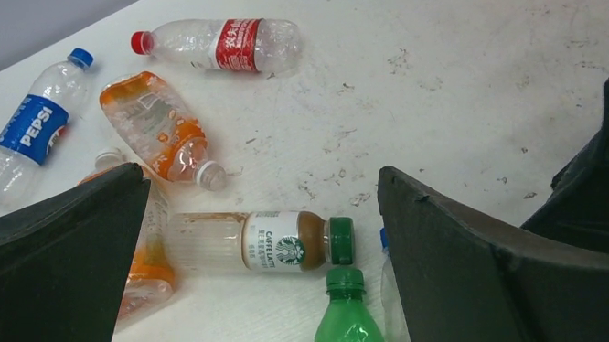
**Question:** The gripper won't move. Which way, right or left in this image, does the cap located at (341, 223) have to travel to get in line with it?
**Answer:** left

**Question:** Does the blue label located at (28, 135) need to move down or up in the image so that it reaches the cap located at (341, 223)?
**Answer:** down

**Question:** Direction check: does moving the cap located at (341, 223) to the blue label mean going left or right in the image?
**Answer:** left

